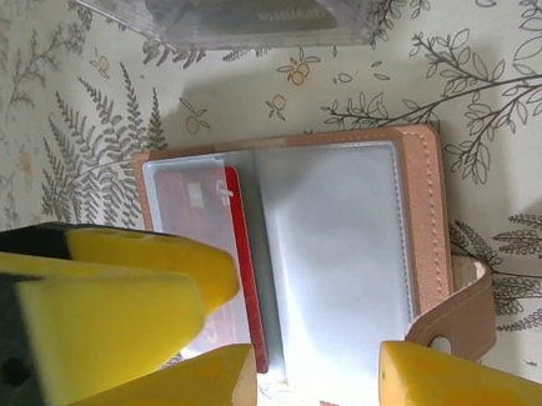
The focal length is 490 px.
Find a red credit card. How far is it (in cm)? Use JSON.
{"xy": [201, 209], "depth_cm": 20.1}
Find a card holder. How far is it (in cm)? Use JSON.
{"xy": [356, 271], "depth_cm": 16.0}
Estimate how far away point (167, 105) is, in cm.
22.5
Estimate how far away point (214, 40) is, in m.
0.192
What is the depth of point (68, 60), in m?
0.271
